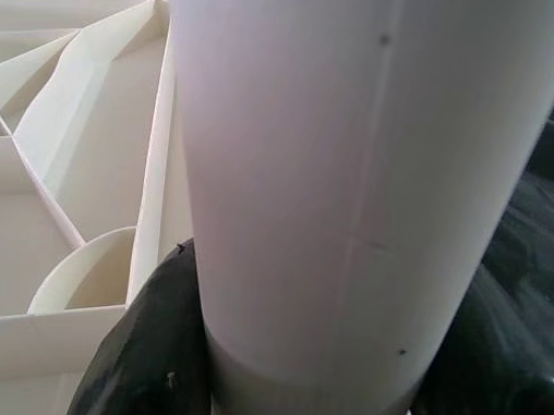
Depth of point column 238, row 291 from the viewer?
2.2 in.
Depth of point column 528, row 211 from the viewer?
9.6 in.
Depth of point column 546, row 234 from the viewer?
9.1 in.
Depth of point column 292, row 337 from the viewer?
2.2 in.
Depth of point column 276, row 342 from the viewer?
2.2 in.
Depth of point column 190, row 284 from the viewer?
2.6 in.
